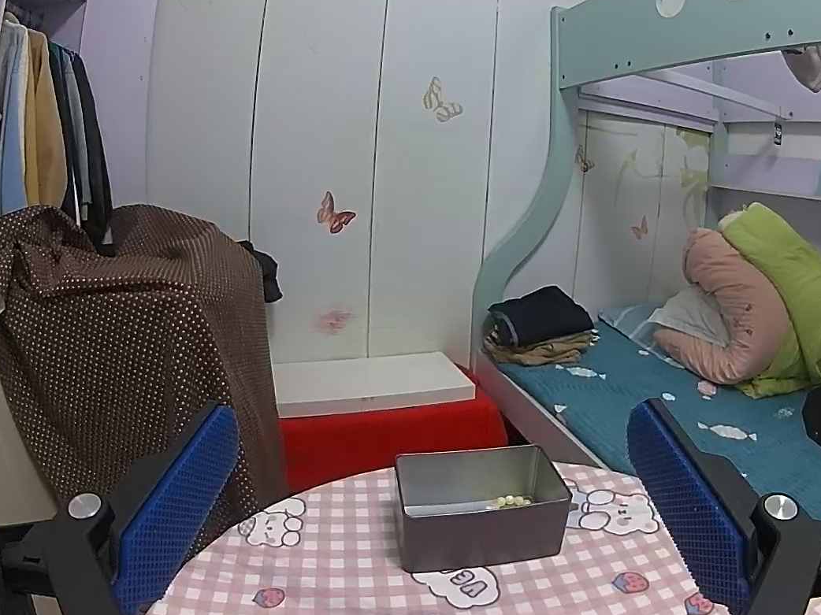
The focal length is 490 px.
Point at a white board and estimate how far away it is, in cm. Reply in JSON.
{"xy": [440, 9], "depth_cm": 153.2}
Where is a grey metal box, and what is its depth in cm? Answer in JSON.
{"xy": [444, 524], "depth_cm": 35.5}
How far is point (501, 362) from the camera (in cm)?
160.1
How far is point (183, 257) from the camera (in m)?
0.93
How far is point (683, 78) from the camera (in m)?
1.39
